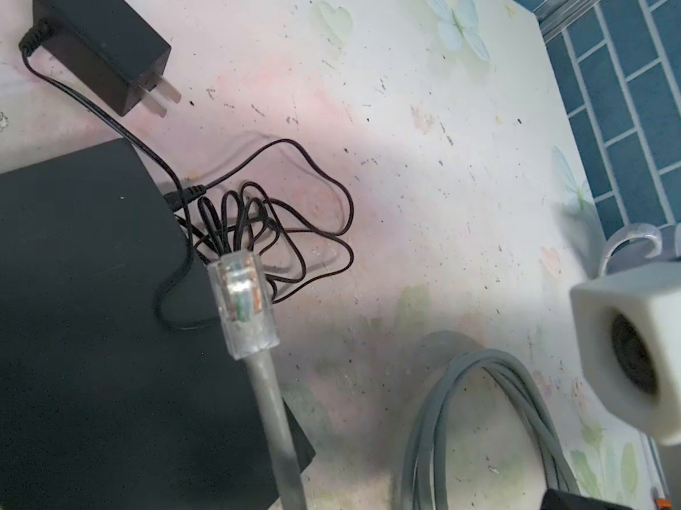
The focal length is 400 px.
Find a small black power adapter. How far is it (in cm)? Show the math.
Location: (97, 35)
Edges: (67, 67), (128, 5)
Span in pixels = √((128 - 67)² + (67 - 5)²) = 87 px
Actual span ≈ 4.0 cm
Distance = focal length × actual span / span in pixels = 400 × 4.0 / 87 = 18.4 cm
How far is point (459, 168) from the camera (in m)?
0.36
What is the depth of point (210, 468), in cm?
15.9
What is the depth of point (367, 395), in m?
0.24
